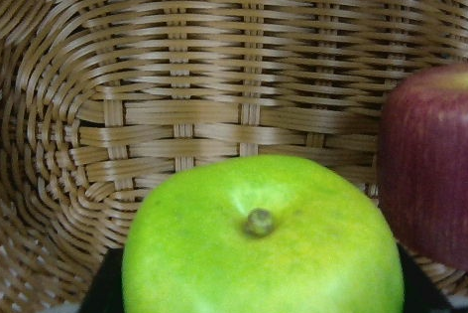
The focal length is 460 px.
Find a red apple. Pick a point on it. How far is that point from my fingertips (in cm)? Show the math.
Where the fingertips would meet: pixel (252, 261), depth ≈ 16.0 cm
Red apple: pixel (455, 157), depth ≈ 16.9 cm
Forward = object depth - fingertip depth = 16.9 - 16.0 = 0.9 cm
Right of the fingertips ≈ 7.5 cm
Down from the fingertips ≈ -3.5 cm
Straight-line distance = √(forward² + right² + down²) = √(0.9² + 7.5² + (-3.5)²) = 8.3 cm
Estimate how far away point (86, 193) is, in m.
0.212
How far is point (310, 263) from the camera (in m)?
0.115
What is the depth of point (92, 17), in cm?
19.9
